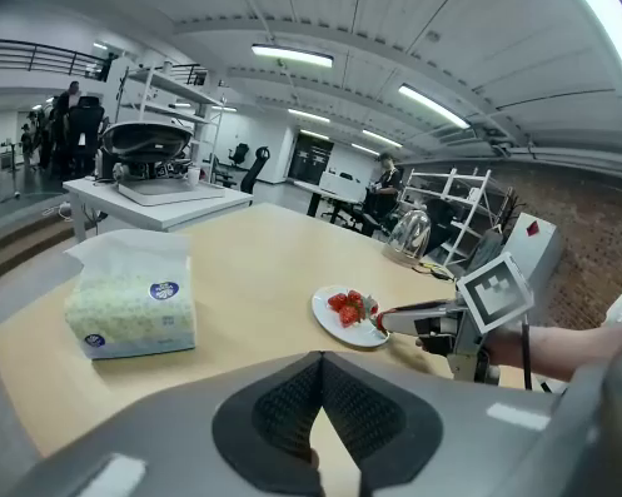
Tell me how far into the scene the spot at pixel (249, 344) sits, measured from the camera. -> 0.215 meters.
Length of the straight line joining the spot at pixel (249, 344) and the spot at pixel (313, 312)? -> 0.123 meters.
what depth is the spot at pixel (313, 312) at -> 0.306 meters.
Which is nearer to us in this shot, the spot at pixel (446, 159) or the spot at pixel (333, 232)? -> The spot at pixel (333, 232).
